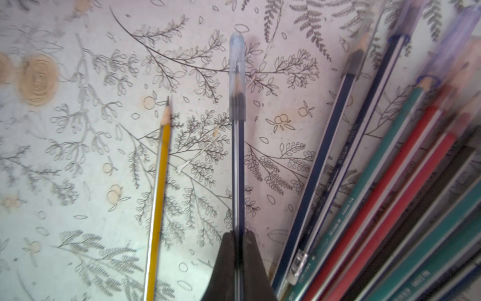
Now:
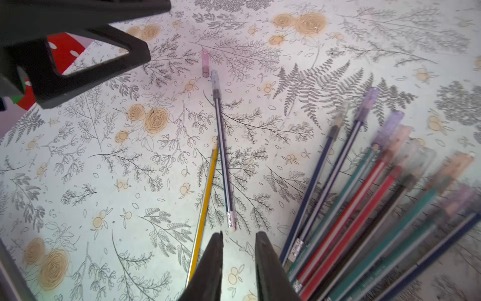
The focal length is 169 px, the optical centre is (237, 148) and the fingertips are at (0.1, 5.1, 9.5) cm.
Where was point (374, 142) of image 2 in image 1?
[424, 73]
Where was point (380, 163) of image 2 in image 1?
[434, 111]
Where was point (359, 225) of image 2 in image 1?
[396, 219]
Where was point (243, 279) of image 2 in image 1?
out of view
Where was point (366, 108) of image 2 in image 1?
[416, 7]
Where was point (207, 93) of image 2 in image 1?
[119, 13]
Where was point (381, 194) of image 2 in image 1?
[434, 163]
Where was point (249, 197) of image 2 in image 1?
[220, 195]
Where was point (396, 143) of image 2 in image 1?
[462, 71]
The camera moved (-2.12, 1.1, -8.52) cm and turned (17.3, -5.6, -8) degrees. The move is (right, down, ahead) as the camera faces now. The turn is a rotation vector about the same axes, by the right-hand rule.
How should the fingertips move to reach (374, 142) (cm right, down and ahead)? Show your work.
In image 1: (424, 73)
Lens distortion: small
Without the rotation = (424, 73) rotated by (-17.3, 5.6, 8) degrees = (456, 151)
Parallax in x = 456 - 374 = 82 px
Pixels from centre = 456 - 237 = 219 px
Depth = (focal length × move right - pixels from centre × move ahead) / parallax = (169 × (-2.12) - 219 × (-8.52)) / 82 = (-358.28 - (-1865.88)) / 82 = 1507.6 / 82 = 18.4 cm
Right of the camera = (x - centre x) × depth / focal length = (374 - 237) × 18.4 / 169 = 14.9 cm
Down from the camera = (y - centre y) × depth / focal length = (142 - 148) × 18.4 / 169 = -0.7 cm
Offset = (right, down, depth) - fingertips = (14.9, -0.7, 18.4) - (0.1, 5.1, 9.5) = (14.8, -5.8, 8.9) cm
Is that point where the fingertips would close? no
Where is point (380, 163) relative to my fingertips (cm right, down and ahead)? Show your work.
In image 1: (434, 111)
Lens distortion: small
Without the rotation = (434, 111) rotated by (-17.3, 5.6, 8) degrees = (479, 194)
Parallax in x = 479 - 380 = 99 px
Pixels from centre = 479 - 237 = 242 px
Depth = (focal length × move right - pixels from centre × move ahead) / parallax = (169 × (-2.12) - 242 × (-8.52)) / 99 = (-358.28 - (-2061.84)) / 99 = 1703.56 / 99 = 17.2 cm
Right of the camera = (x - centre x) × depth / focal length = (380 - 237) × 17.2 / 169 = 14.6 cm
Down from the camera = (y - centre y) × depth / focal length = (163 - 148) × 17.2 / 169 = 1.5 cm
Offset = (right, down, depth) - fingertips = (14.6, 1.5, 17.2) - (0.1, 5.1, 9.5) = (14.5, -3.6, 7.7) cm
Is that point where the fingertips would close? no
